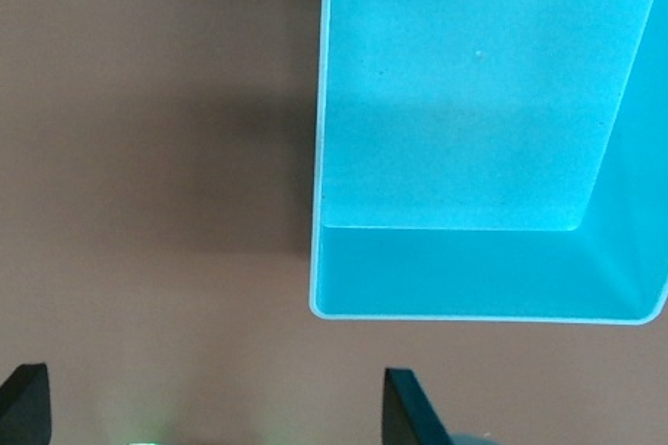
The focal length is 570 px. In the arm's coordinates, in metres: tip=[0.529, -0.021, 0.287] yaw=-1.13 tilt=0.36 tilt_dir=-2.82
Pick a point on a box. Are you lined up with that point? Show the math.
Box: at (461, 278)
Going straight down, the gripper lands at: (257, 76)
Offset right in the picture ~ 0.153 m
Offset up in the picture ~ -0.137 m
Picture right, in the arm's axes = (cos(yaw), sin(yaw)) = (cos(-1.13), sin(-1.13)) = (0.427, -0.904)
Picture up, in the arm's axes = (-sin(yaw), cos(yaw)) = (0.904, 0.427)
Move = offset right * picture right + offset up * picture up = 0.153 * (0.427, -0.904) + (-0.137) * (0.904, 0.427) = (-0.059, -0.197) m
New position = tip + move = (0.529, -0.021) + (-0.059, -0.197) = (0.470, -0.218) m
Length of the move = sqrt((-0.059)**2 + (-0.197)**2) = 0.206 m
Lined up (within 0.02 m)? 0.206 >= 0.02, so no
